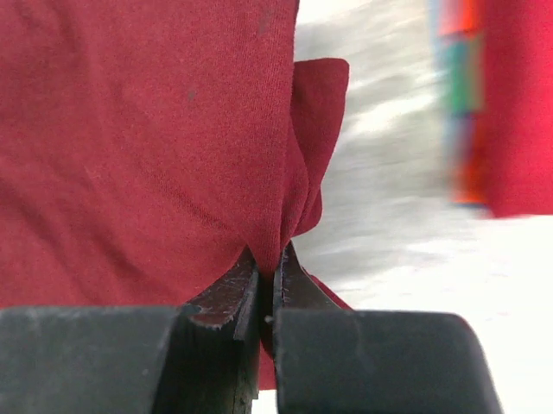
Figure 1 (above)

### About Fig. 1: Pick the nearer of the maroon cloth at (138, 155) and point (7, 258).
Comparing the maroon cloth at (138, 155) and point (7, 258), the smaller distance from the camera belongs to the maroon cloth at (138, 155).

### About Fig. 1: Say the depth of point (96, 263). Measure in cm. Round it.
Point (96, 263) has a depth from the camera of 22cm.

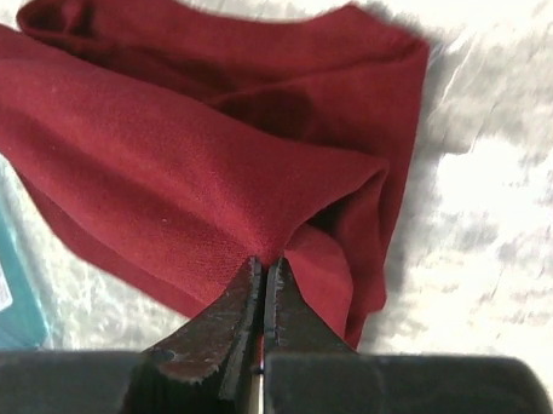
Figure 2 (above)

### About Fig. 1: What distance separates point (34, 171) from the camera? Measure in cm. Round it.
The camera sees point (34, 171) at a depth of 22cm.

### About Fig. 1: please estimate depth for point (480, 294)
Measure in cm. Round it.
Point (480, 294) has a depth from the camera of 27cm.

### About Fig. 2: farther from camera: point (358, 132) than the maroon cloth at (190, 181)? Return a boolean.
True

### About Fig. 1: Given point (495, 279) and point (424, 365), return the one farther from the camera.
Of point (495, 279) and point (424, 365), the one with the larger depth is point (495, 279).

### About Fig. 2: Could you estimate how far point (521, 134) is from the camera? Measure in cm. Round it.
The distance between the lens and point (521, 134) is 17cm.

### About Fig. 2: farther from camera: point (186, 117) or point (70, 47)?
From the camera's viewpoint, the farther of point (186, 117) and point (70, 47) is point (70, 47).

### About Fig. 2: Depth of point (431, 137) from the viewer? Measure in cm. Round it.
The distance between the lens and point (431, 137) is 20cm.

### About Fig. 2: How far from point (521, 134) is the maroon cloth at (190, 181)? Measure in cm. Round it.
The distance of the maroon cloth at (190, 181) from point (521, 134) is about 12cm.

